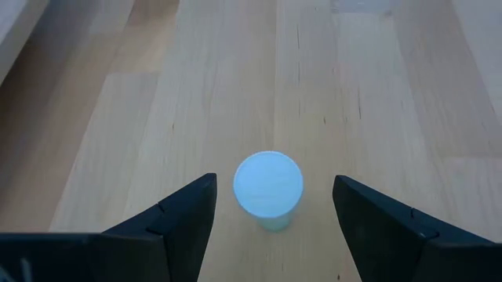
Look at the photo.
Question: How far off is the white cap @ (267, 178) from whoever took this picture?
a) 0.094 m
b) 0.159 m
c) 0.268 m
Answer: a)

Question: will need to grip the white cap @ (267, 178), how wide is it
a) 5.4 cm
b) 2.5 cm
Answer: b)

